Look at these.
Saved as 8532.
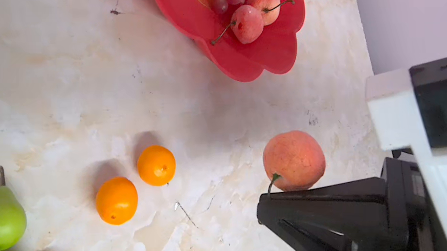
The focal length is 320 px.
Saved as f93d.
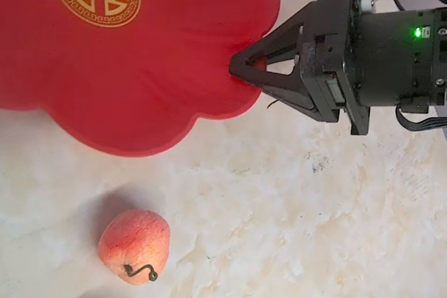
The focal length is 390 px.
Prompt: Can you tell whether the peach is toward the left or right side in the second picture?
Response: left

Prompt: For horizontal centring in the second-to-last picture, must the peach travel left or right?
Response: left

